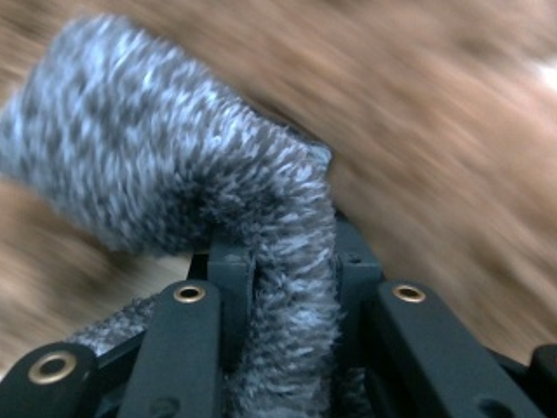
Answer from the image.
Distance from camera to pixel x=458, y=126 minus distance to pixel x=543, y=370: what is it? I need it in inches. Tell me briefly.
Just about 1.3 inches.
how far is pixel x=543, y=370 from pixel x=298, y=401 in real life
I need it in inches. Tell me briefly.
approx 1.6 inches
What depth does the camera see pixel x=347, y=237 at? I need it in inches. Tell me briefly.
Estimated at 3.3 inches.
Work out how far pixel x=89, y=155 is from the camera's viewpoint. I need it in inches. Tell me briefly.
3.1 inches or so.
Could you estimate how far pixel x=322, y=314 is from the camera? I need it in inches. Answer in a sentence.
It's about 2.9 inches away.
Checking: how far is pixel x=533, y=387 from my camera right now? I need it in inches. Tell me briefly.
Looks like 2.5 inches.
